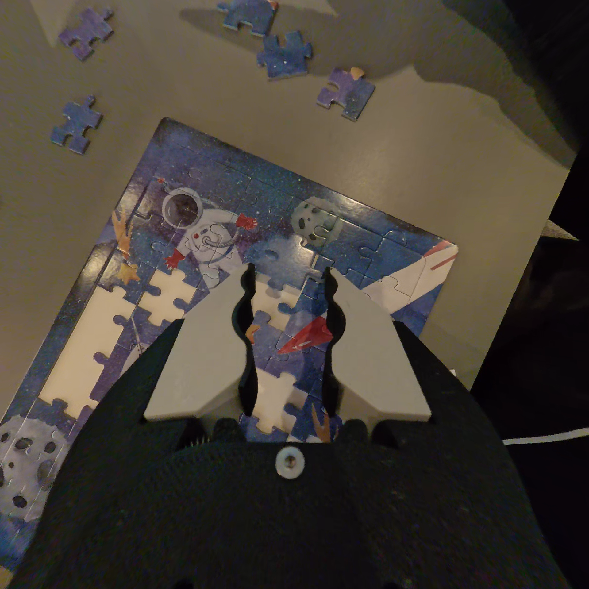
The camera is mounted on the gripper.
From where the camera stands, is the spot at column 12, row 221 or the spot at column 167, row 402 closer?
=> The spot at column 167, row 402
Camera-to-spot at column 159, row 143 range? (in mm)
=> Around 170 mm
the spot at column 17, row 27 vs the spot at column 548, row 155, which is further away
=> The spot at column 17, row 27
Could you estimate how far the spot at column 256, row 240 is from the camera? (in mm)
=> Around 162 mm
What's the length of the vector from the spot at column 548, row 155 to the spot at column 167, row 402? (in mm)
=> Around 244 mm
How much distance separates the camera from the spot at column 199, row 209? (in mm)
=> Around 165 mm
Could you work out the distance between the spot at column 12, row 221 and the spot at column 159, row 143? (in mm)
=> Around 115 mm
